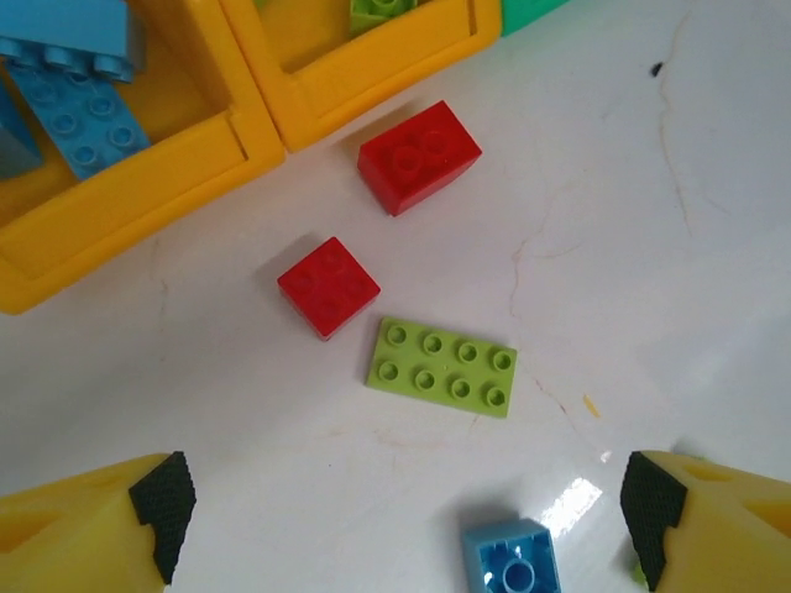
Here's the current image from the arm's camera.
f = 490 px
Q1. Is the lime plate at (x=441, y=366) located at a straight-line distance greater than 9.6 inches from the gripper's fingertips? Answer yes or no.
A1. no

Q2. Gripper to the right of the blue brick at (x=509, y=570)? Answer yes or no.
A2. no

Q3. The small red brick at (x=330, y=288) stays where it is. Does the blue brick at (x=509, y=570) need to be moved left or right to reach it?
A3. left

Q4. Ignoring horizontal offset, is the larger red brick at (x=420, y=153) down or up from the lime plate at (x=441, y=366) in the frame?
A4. up

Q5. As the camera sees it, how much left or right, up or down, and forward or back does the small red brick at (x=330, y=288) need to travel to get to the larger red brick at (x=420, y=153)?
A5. right 1.5 inches, up 2.4 inches and forward 0.7 inches

